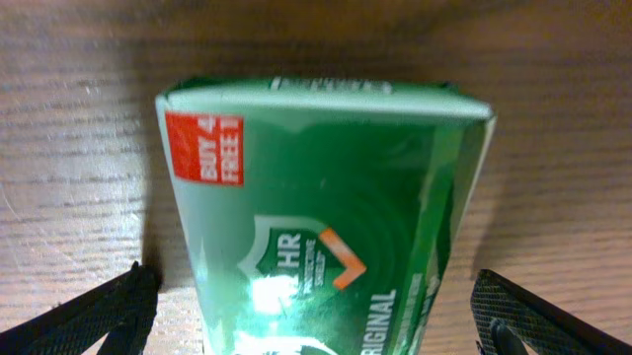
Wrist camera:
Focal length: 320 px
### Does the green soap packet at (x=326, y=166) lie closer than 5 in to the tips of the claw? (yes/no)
yes

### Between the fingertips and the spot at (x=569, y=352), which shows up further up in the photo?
the fingertips

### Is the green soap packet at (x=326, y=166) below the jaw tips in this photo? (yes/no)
no

